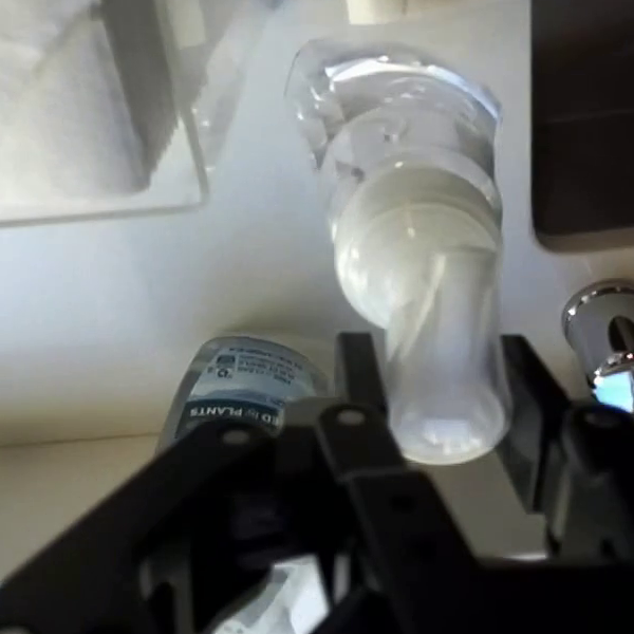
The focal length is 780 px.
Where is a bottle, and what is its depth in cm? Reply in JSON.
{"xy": [397, 122], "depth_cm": 24.0}
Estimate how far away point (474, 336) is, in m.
0.164
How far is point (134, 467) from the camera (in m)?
0.447
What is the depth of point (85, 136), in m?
0.163
